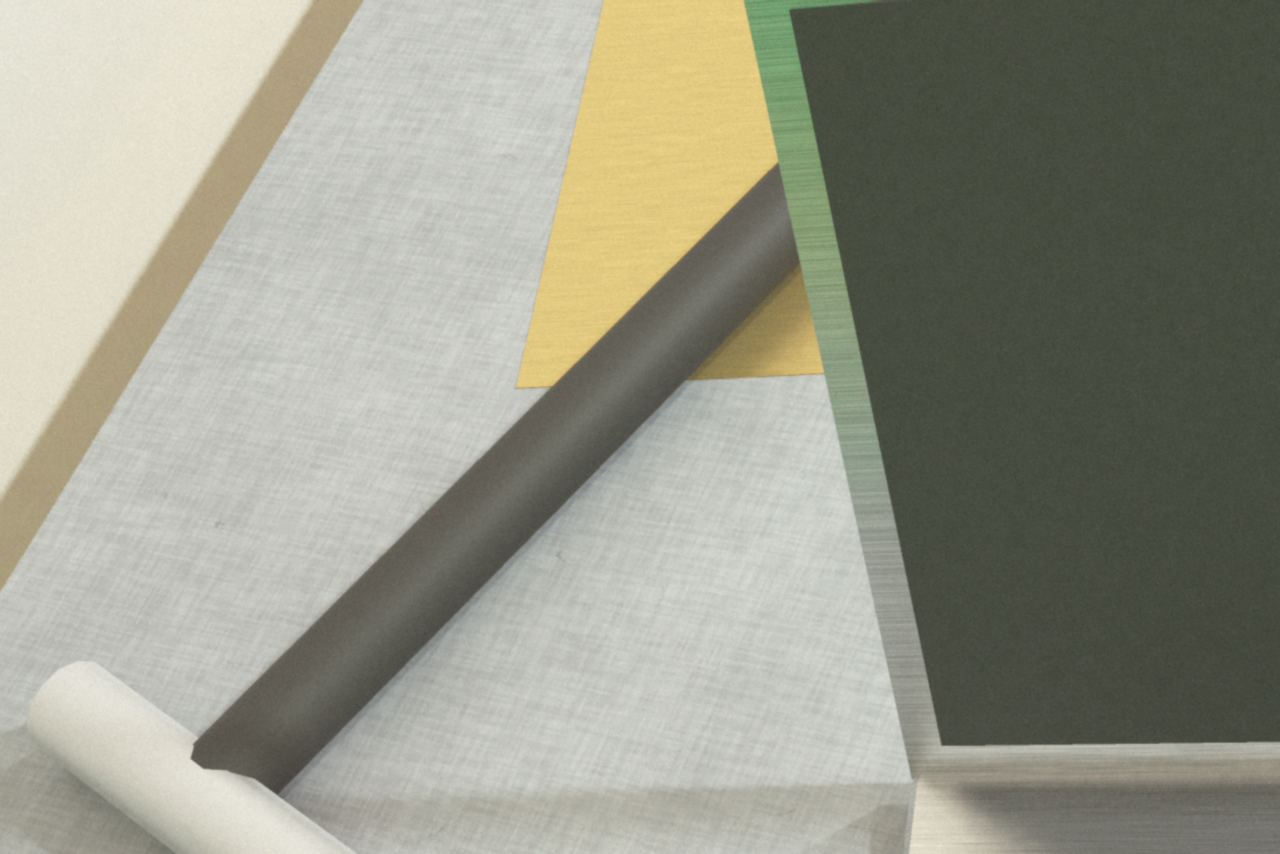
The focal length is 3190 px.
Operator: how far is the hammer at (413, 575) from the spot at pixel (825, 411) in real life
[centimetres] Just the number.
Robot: 12.0
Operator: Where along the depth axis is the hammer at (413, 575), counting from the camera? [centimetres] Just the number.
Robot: 82.3
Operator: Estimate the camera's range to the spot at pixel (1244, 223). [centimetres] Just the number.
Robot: 64.8
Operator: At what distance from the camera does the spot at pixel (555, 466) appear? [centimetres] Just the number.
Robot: 84.0
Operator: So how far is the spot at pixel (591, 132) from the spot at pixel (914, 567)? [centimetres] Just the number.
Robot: 26.6
